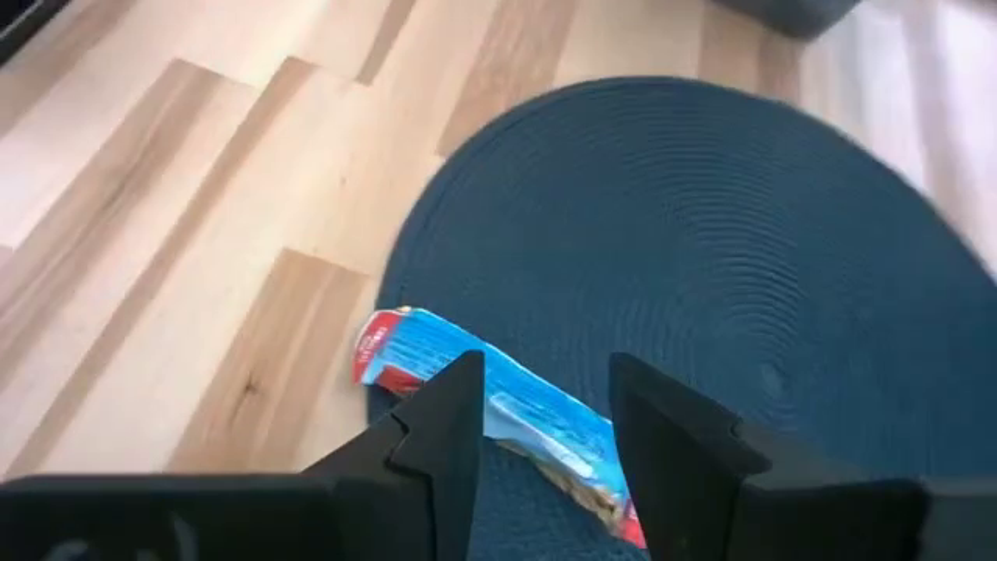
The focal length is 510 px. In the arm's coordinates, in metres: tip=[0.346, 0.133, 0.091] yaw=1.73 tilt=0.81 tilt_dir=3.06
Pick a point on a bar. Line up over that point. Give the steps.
Bar: pixel (530, 419)
Where the gripper would land: (461, 436)
Error right in the picture ~ 0.023 m
Error up in the picture ~ 0.004 m
Picture right, in the arm's axes = (cos(yaw), sin(yaw)) = (cos(1.73), sin(1.73)) = (-0.159, 0.987)
Picture up, in the arm's axes = (-sin(yaw), cos(yaw)) = (-0.987, -0.159)
Move = error right * picture right + error up * picture up = 0.023 * (-0.159, 0.987) + 0.004 * (-0.987, -0.159) = (-0.008, 0.022) m
Target = tip + move = (0.346, 0.133) + (-0.008, 0.022) = (0.338, 0.155) m
Distance to move = sqrt((-0.008)**2 + 0.022**2) = 0.023 m
Lined up to begin with (within 0.02 m)? 0.023 >= 0.02, so no
